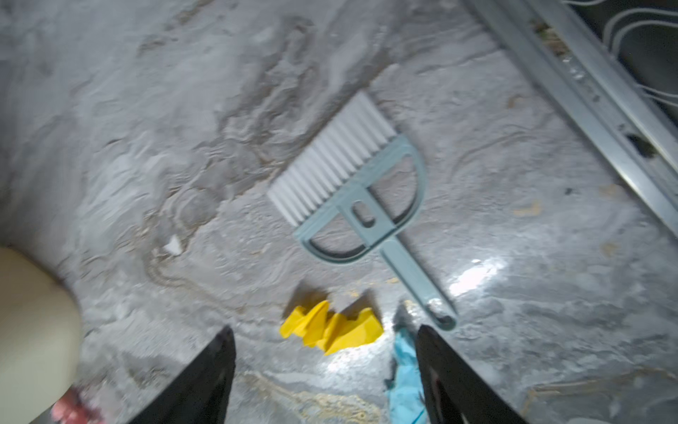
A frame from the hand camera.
Q1. Measure how much further back the surface at [281, 331] is relative to the surface at [526, 19].
[A] 10.8 cm
[B] 7.2 cm
A1. [B]

Q2. Guess how far the surface at [415, 150] is from the lens.
[A] 16.1 cm
[B] 25.4 cm
A2. [A]

Q3. Please identify which of the surface at [361, 118] and the surface at [452, 364] is nearest the camera.
[A] the surface at [361, 118]
[B] the surface at [452, 364]
A3. [B]

Q4. does the surface at [607, 314] exceed 30 cm in distance from the camera
[A] No
[B] Yes
A4. [A]

Q5. Estimate the distance between the camera and the surface at [261, 43].
[A] 9.9 cm
[B] 17.7 cm
A5. [B]

Q6. Work out how far the surface at [281, 331] is from the surface at [261, 43].
[A] 10.8 cm
[B] 22.0 cm
A6. [B]

Q7. Can you estimate how far the surface at [452, 364] is from the surface at [526, 19]?
[A] 11.1 cm
[B] 18.0 cm
[C] 6.8 cm
[D] 29.2 cm
A7. [B]

